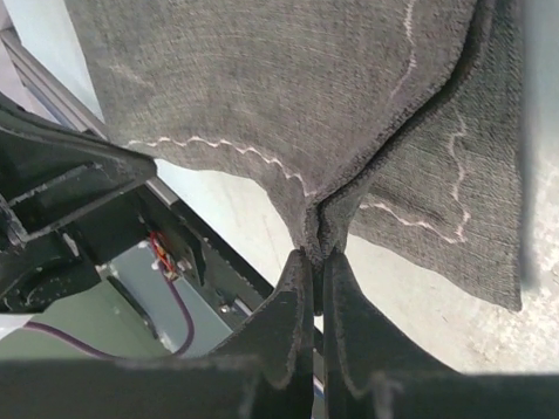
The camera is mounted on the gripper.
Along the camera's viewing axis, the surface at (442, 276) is twenty centimetres out.
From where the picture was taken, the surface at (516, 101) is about thirteen centimetres away.
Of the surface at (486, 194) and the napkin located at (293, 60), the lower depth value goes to the surface at (486, 194).
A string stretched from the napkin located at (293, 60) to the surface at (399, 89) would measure five centimetres.
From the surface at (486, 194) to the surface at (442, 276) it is six centimetres.
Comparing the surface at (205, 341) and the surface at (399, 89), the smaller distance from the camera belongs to the surface at (399, 89).
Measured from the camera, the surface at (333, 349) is eight centimetres away.
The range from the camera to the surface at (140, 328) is ninety-nine centimetres.
